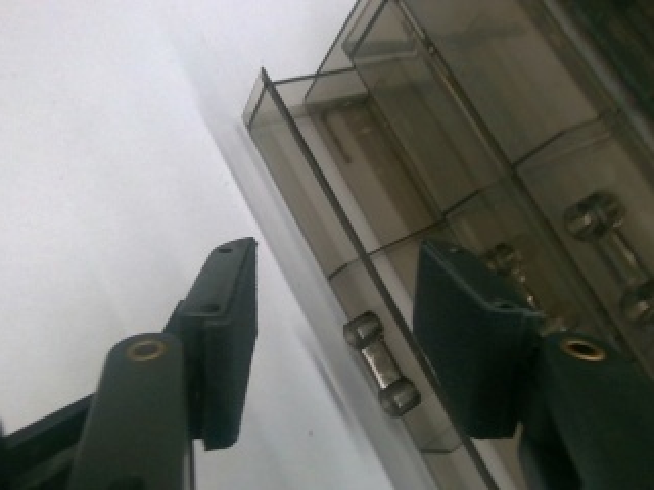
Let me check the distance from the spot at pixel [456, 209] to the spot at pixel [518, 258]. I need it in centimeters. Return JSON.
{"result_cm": 2.6}

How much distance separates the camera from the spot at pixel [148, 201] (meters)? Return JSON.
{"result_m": 0.158}

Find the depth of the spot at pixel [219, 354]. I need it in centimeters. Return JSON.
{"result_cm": 6.3}

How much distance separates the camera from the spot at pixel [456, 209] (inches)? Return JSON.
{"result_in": 6.2}

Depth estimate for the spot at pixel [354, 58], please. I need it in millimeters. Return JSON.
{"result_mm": 173}

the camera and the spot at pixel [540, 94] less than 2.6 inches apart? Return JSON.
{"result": false}

